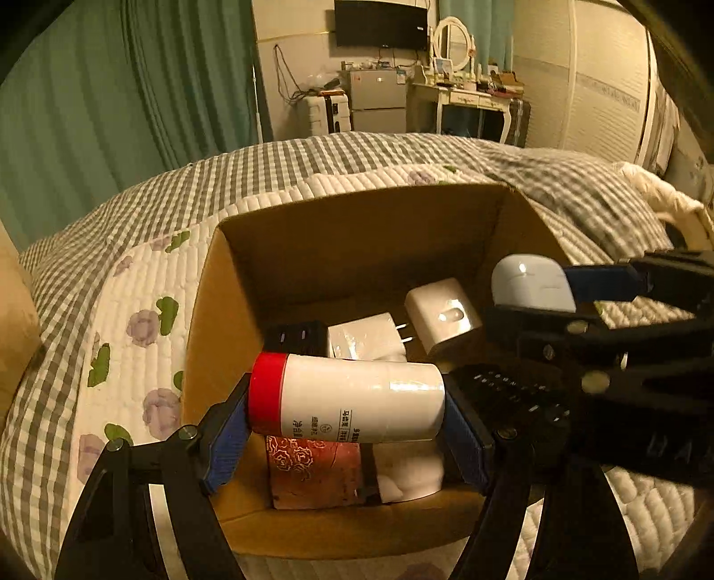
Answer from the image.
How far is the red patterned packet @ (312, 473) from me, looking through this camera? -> 162 millimeters
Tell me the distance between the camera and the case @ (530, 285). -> 98 millimeters
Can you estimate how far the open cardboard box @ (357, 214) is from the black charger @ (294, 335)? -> 90 millimeters
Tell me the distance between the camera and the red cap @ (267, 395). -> 93 millimeters
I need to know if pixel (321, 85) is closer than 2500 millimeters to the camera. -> yes
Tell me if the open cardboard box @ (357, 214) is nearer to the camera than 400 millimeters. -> yes
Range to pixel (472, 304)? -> 212 millimeters
